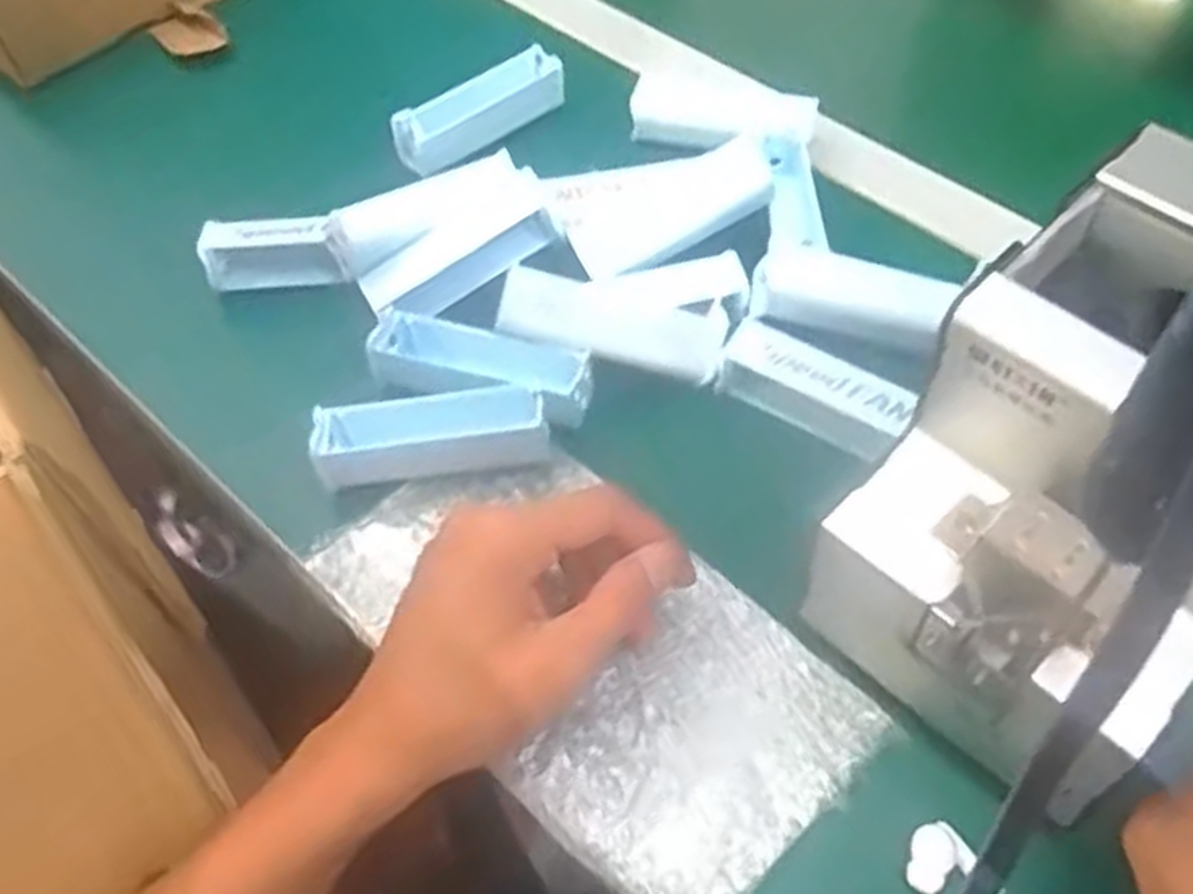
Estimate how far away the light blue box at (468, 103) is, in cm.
61.4
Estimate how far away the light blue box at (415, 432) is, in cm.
46.7
